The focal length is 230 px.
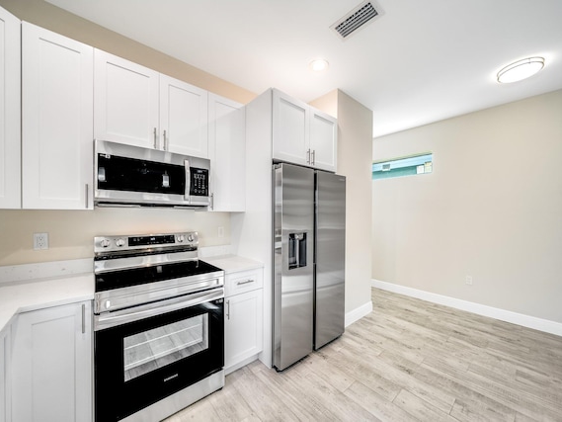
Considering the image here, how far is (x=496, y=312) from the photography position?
120 inches

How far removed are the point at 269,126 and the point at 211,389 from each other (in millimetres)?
2261

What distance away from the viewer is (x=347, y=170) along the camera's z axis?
2942mm

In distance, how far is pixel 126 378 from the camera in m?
1.47

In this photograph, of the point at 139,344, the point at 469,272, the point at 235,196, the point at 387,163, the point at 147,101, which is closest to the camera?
the point at 139,344

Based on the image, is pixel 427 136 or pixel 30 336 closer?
pixel 30 336

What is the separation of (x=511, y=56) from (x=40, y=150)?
392 cm

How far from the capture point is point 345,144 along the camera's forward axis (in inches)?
114

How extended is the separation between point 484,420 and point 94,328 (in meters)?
2.66

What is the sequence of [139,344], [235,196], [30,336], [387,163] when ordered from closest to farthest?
[30,336] < [139,344] < [235,196] < [387,163]

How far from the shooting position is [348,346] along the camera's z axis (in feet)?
8.13

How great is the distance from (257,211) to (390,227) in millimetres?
2989

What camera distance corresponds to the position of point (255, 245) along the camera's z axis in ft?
7.53

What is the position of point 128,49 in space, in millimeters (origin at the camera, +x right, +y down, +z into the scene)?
(-1346, -1435, 2082)

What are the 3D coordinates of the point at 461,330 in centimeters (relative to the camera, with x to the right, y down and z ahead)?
(225, 148, 275)

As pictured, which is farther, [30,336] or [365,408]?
[365,408]

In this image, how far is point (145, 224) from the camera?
2.12m

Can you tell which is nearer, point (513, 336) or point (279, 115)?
point (279, 115)

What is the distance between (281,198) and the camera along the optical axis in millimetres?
2005

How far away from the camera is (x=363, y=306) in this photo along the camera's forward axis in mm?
3160

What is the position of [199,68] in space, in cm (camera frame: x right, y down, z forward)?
(-87, -152, 247)

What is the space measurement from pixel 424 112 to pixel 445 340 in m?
3.04

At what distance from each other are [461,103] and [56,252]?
466 centimetres
